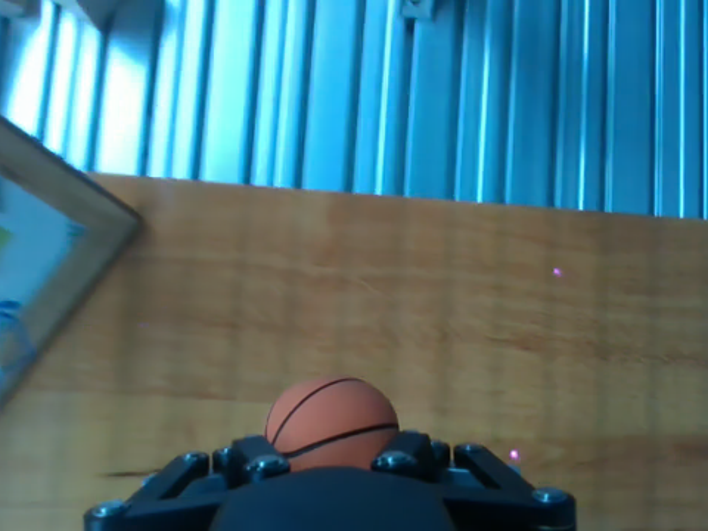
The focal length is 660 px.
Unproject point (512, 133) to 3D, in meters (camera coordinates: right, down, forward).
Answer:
(0.127, -0.106, 0.535)

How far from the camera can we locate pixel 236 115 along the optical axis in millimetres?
525

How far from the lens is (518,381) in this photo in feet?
1.67

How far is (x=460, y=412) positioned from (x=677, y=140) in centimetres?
27.8

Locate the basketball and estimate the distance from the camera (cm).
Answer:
[331, 421], 15.6 cm

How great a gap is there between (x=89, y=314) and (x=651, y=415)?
431 mm

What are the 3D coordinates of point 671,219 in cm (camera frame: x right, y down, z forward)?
(25.0, -3.7, 53.1)

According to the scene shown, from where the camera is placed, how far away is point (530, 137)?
535 millimetres

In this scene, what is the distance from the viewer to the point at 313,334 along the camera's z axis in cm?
50.7

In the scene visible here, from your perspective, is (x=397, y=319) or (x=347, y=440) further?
(x=397, y=319)

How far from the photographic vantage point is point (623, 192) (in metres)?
0.53

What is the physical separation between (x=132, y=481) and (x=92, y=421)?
5.3 cm

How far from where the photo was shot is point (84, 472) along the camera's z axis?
0.49 metres

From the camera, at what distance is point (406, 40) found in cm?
53.9

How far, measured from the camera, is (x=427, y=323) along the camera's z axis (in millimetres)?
512

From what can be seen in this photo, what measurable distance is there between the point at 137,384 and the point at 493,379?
267 millimetres

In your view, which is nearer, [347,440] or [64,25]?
[347,440]

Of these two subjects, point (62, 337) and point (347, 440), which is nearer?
point (347, 440)
